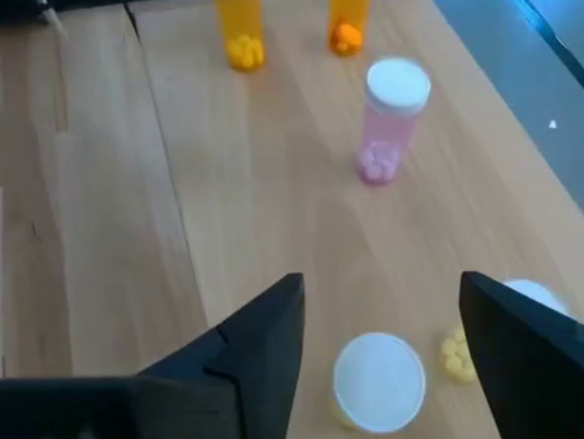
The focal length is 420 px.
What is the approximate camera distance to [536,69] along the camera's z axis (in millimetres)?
1629

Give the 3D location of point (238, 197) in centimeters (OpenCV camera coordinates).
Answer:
(-2.5, -1.1, 21.4)

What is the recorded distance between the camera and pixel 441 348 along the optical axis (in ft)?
0.578

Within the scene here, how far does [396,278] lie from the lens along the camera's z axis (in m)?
0.193

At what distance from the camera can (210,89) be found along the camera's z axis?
247 mm

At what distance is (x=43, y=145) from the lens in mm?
414

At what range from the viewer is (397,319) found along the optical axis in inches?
7.25

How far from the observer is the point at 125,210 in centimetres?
38.1

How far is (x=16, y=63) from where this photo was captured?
18.19 inches

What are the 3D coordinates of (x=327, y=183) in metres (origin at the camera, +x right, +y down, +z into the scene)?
(0.019, -0.019, 0.218)

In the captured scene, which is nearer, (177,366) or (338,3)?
(177,366)

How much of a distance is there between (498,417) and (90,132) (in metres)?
0.428

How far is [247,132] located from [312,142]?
36 millimetres

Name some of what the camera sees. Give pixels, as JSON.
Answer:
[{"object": "yellow bottle", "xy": [379, 379]}]

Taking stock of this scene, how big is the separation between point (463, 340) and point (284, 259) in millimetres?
87

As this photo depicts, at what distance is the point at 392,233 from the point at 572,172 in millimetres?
1536

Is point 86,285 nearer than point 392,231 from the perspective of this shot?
No

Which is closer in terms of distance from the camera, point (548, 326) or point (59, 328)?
point (548, 326)
